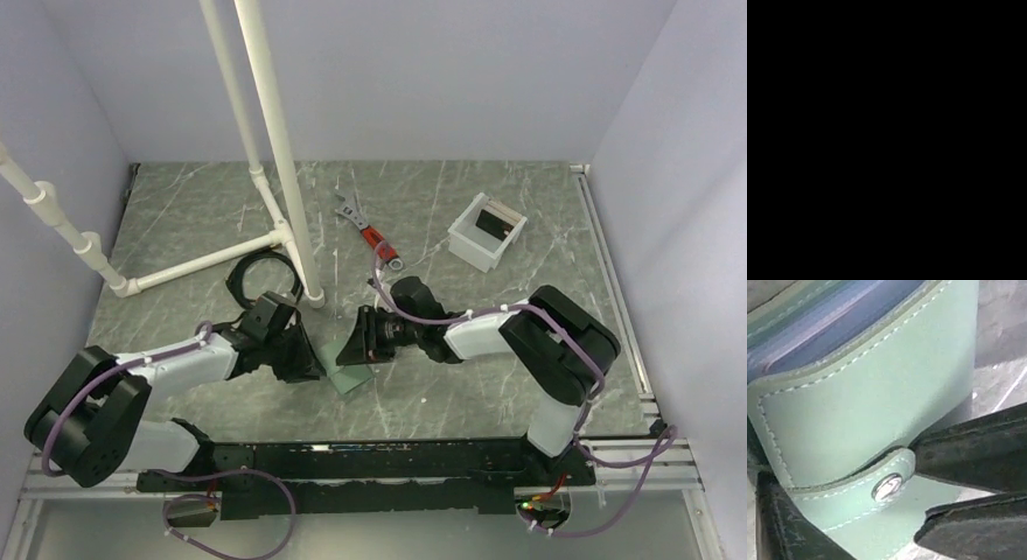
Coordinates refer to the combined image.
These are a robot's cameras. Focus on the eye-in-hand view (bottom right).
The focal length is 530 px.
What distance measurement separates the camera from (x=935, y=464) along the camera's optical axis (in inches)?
6.24

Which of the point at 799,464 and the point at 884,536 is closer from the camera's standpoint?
the point at 799,464

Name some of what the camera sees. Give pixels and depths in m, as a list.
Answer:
- card holder [860,385]: 0.125 m

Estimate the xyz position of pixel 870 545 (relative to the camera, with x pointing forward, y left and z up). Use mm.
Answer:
(171, 6, -40)

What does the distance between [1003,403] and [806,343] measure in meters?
0.136

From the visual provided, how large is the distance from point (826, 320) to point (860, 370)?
0.057 feet

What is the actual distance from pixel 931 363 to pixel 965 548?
0.047m

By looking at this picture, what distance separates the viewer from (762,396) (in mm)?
118

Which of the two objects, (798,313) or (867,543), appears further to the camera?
(867,543)

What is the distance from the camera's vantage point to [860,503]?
151 millimetres

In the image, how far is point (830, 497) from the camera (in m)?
0.142

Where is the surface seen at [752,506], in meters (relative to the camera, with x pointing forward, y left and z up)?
(0.166, 0.043, -0.028)

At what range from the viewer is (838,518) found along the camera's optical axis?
0.493 ft

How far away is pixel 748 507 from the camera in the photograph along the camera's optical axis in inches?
6.51

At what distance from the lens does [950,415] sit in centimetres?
16.2

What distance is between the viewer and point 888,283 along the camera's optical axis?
0.455 ft

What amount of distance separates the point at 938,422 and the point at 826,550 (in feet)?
0.248
